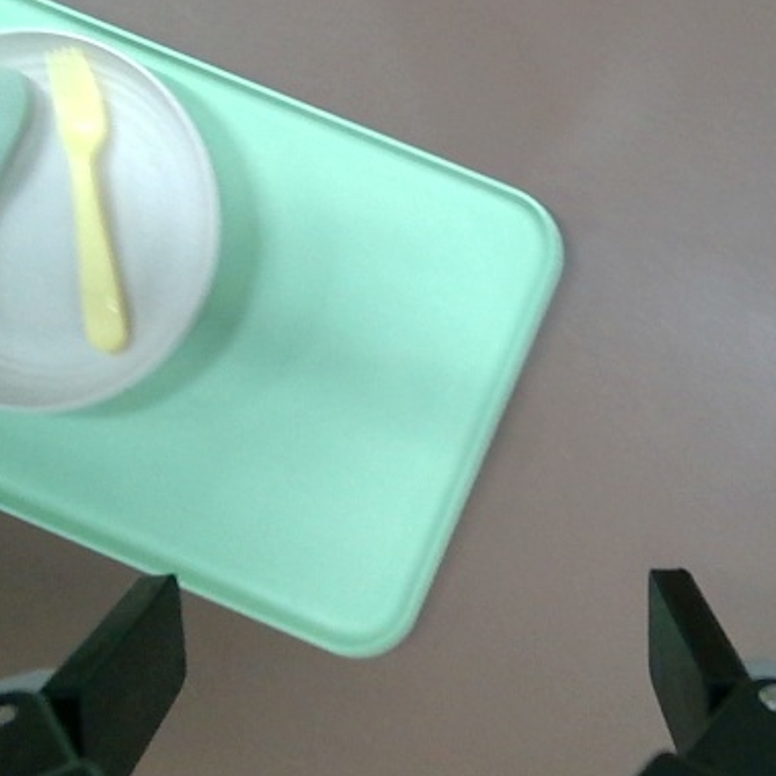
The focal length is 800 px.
Prompt: Whether the tray at (364,395) is to the gripper's right. Return JSON.
Response: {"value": false}

Prompt: Whether the plate at (167,191) is to the gripper's right. Return JSON.
Response: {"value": false}

Prompt: Do the fingers need to come up or go down in the wrist cam's view to aim at the plate at (167,191)? Return JSON.
Response: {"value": "up"}

Prompt: Report the distance the tray at (364,395) lies ahead of the fingertips along the gripper's heading. (Unit: centimeters) Return JSON.
Response: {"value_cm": 26}

Prompt: How deep is the plate at (167,191) relative to the fingertips, in the gripper's pointing direction? (Unit: centimeters) Return JSON.
Response: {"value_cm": 26}

